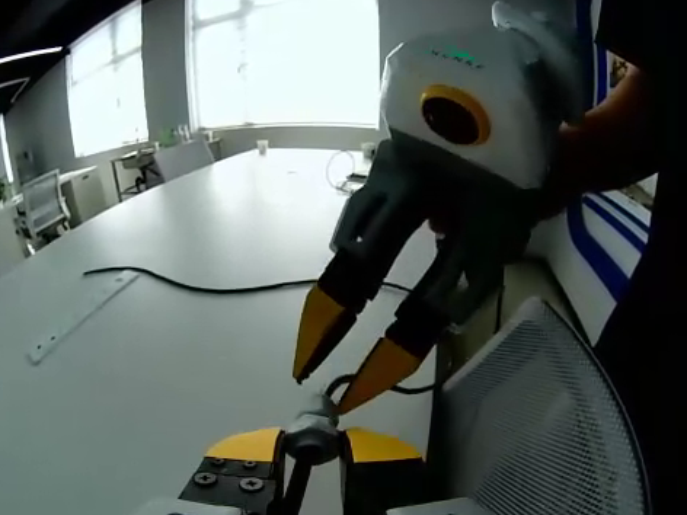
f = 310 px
(1) depth check: pixel (x=226, y=304) vs pixel (x=268, y=250), which is farther
Solution: Pixel (x=268, y=250).
(2) I'd like the distance from the camera to pixel (x=296, y=335). Use centimeters. Round it. Don't use digits.
Solution: Forty-one centimetres.
(3) How far back from the lens is pixel (x=73, y=138) in centimeters? Round it. Don't use digits.
Solution: Three hundred fourteen centimetres.
